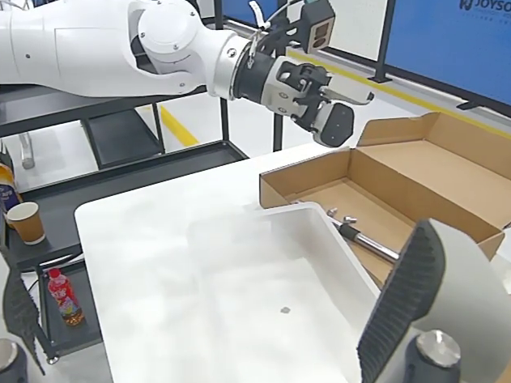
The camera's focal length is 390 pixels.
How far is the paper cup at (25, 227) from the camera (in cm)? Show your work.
Real size ≈ 11.9 cm
Edges: (20, 203), (29, 244)
Size in pixels = sqrt((29 - 20)^2 + (244 - 203)^2) = 42 px
Distance from the camera = focal length * real size / size in pixels = 390 * 11.9 / 42 = 110.5 cm
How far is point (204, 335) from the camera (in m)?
0.485
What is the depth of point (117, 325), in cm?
50.8
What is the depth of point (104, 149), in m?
2.109
